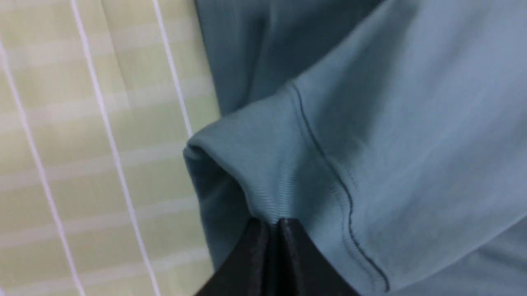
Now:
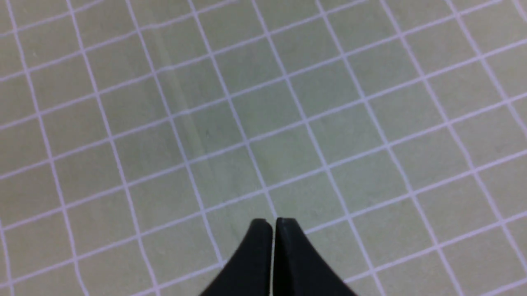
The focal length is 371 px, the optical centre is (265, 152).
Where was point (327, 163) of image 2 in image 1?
out of view
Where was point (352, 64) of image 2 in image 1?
out of view
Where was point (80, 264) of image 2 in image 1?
out of view
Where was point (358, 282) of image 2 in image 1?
out of view
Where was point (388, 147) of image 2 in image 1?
out of view
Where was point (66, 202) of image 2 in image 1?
out of view
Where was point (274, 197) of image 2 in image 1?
out of view
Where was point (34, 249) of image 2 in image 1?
out of view
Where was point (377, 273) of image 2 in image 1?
out of view
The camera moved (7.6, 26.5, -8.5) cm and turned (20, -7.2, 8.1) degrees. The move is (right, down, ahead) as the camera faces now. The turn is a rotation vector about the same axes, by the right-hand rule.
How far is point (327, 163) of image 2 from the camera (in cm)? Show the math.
In image 1: out of view, so can't triangulate
Estimated depth ≈ 27.0 cm
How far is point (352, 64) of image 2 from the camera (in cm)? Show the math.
In image 1: out of view, so can't triangulate
Estimated depth ≈ 28.5 cm
